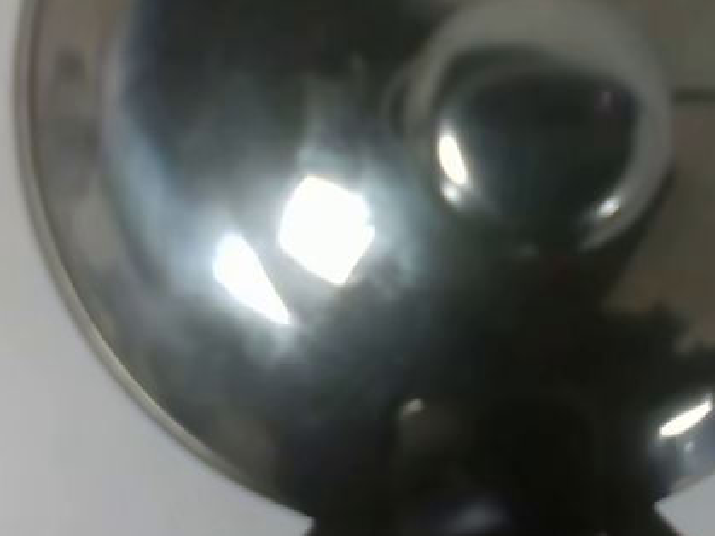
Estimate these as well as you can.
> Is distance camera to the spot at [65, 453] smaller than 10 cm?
No.
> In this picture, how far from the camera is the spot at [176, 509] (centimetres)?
25.4
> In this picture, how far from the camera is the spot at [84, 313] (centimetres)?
24.5
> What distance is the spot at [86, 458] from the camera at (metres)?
0.250
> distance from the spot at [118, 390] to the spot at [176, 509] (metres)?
0.032
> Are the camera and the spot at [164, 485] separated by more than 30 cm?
No.
